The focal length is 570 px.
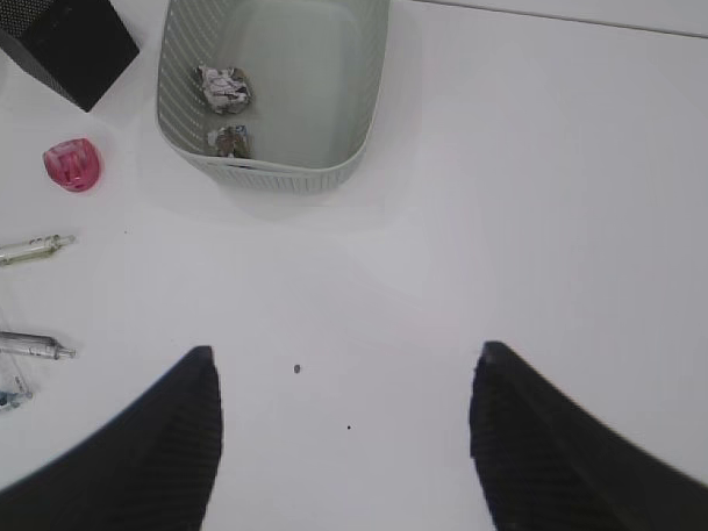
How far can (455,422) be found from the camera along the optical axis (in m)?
0.441

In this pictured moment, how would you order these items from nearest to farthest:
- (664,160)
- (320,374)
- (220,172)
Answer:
(220,172), (320,374), (664,160)

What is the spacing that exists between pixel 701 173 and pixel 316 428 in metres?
0.380

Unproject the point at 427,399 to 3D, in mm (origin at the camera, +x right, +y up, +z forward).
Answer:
(56, -102, 443)

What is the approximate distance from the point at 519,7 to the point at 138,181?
0.366 meters

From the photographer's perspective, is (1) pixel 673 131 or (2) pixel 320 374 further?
(1) pixel 673 131

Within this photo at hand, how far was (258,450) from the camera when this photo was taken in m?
0.434

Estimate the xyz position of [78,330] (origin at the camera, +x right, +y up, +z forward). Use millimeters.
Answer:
(-213, -50, 446)

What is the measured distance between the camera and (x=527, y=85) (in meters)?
0.494

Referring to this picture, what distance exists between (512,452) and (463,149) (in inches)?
16.21

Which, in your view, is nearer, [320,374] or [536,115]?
[320,374]

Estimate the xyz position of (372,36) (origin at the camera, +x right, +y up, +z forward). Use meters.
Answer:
(0.015, 0.190, 0.466)

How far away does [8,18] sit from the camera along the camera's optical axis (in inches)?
14.80

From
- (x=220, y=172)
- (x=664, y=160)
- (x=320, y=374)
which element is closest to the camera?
(x=220, y=172)

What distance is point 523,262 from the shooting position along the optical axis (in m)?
0.465

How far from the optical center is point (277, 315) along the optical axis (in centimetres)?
45.3

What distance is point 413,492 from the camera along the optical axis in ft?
1.415

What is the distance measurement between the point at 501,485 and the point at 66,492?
0.228 ft

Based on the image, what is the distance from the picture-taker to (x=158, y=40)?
49.4 cm

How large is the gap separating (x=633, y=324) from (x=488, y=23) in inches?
11.19

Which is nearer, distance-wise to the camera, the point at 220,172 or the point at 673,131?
the point at 220,172

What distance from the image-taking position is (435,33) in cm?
50.1

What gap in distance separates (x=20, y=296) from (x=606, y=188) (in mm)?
480
